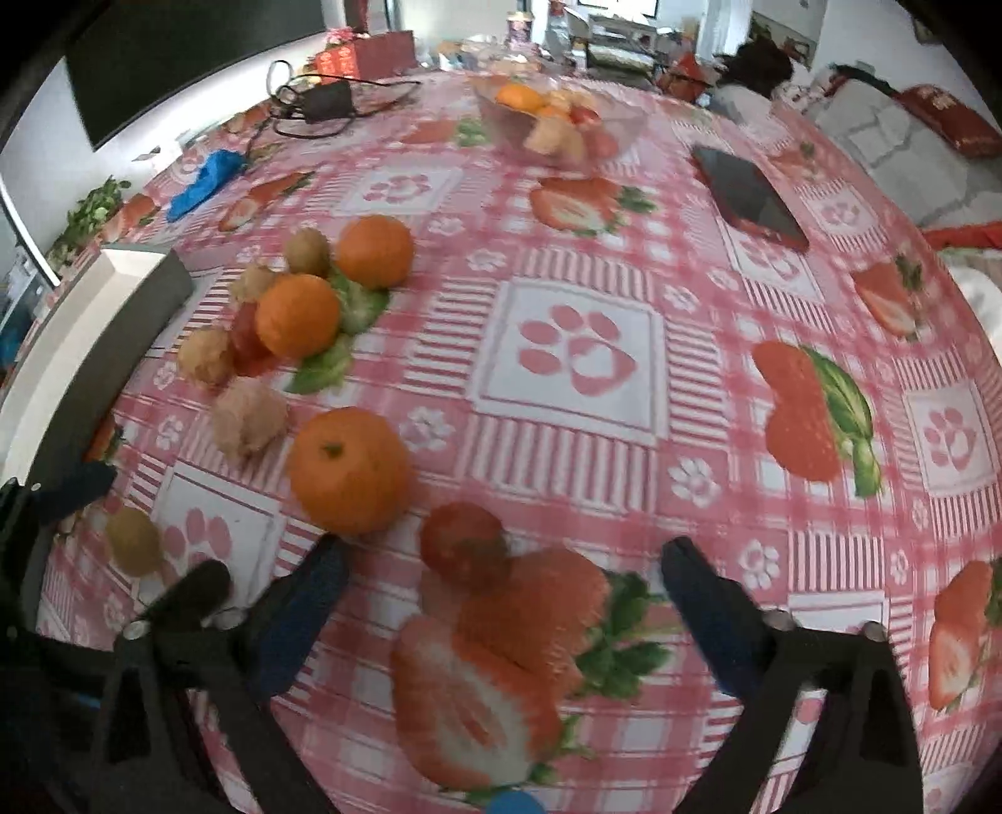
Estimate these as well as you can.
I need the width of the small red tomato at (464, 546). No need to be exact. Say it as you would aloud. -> two centimetres
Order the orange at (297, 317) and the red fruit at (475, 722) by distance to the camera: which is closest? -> the red fruit
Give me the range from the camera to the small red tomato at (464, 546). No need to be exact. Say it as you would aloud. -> ten centimetres
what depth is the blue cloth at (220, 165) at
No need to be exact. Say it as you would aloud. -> twenty-four centimetres
